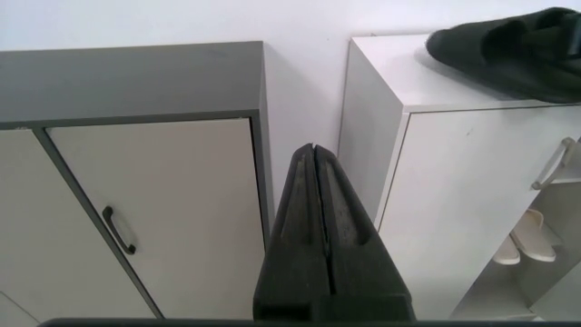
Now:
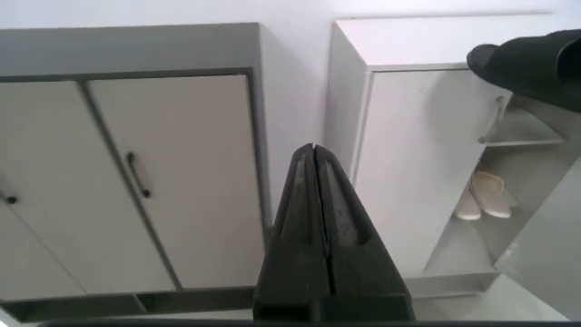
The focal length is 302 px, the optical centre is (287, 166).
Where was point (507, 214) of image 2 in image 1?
[552, 258]
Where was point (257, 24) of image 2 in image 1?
[261, 44]
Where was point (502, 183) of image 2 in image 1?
[541, 218]
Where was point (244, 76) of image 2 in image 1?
[247, 120]
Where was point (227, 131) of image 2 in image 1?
[225, 182]
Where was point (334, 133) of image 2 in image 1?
[352, 164]
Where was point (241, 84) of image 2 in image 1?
[244, 129]
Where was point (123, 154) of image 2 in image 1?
[100, 209]
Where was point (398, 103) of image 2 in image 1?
[439, 147]
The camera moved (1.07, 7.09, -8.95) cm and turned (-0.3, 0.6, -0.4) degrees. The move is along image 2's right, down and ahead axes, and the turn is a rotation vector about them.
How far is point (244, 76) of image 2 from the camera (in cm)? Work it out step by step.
Same point in image 1: (247, 120)
Lens distortion: small
Without the rotation = (247, 120) rotated by (0.3, -0.6, 0.4) degrees = (244, 118)
Parallax in y = 118 − 76 = 42 px
Pixels from centre = 118 − 166 = -48 px
Depth = (focal length × move down − pixels from centre × move ahead) / parallax = (302 × 7.09 − (-48) × (-8.95)) / 42 = (2141.18 − 429.6) / 42 = 1711.58 / 42 = 40.8 cm
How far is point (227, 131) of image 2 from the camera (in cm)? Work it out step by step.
Same point in image 1: (225, 182)
Lens distortion: small
Without the rotation = (225, 182) rotated by (0.3, -0.6, 0.4) degrees = (222, 180)
Parallax in y = 180 − 131 = 49 px
Pixels from centre = 180 − 166 = 14 px
Depth = (focal length × move down − pixels from centre × move ahead) / parallax = (302 × 7.09 − 14 × (-8.95)) / 49 = (2141.18 − (-125.3)) / 49 = 2266.48 / 49 = 46.3 cm
